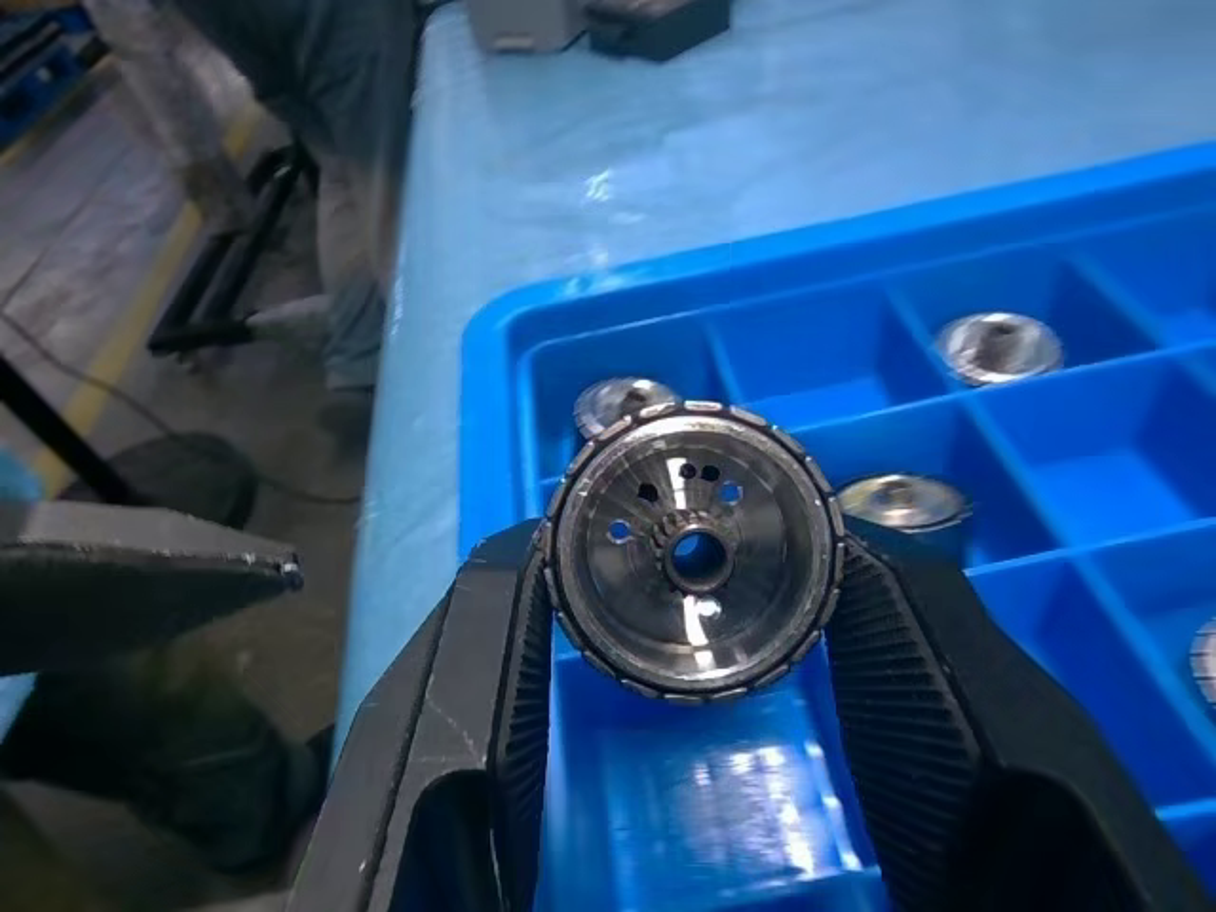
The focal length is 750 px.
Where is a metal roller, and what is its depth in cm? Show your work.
Pixel: (694, 532)
Edges: (565, 479), (823, 626)
Size in the image = √((823 − 565)² + (626 − 479)²) = 297 px
Physical size ≈ 3.5 cm
Distance from the camera = focal length × physical size / size in the image = 750 × 3.5 / 297 = 8.8 cm
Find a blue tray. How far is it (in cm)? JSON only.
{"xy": [711, 806], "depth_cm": 16.5}
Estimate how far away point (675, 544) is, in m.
0.089
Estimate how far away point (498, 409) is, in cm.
18.7
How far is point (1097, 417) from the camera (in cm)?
19.4
